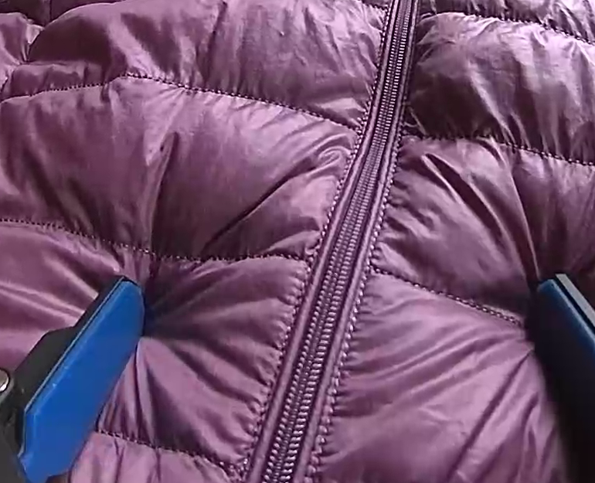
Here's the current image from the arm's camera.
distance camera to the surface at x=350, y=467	8.1 cm
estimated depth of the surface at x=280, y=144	11.1 cm
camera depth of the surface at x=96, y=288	10.7 cm
